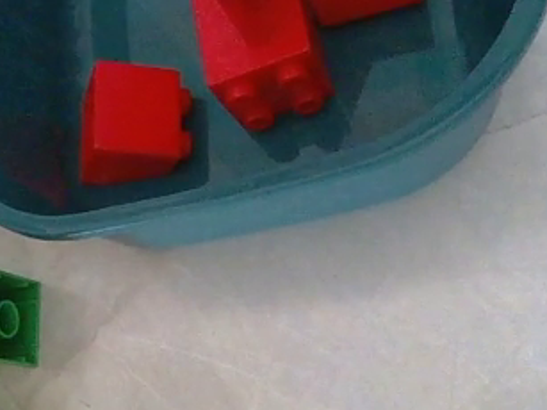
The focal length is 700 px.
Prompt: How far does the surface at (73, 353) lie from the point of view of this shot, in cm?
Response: Looks like 23.6 cm.

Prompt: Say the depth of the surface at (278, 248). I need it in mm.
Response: About 225 mm from the camera.

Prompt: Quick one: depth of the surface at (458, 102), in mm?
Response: Maybe 152 mm.

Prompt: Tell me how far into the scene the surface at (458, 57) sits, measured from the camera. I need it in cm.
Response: About 22.1 cm from the camera.

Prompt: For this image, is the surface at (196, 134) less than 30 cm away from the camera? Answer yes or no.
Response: yes

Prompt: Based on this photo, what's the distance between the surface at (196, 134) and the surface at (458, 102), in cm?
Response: About 10.9 cm, straight-line.

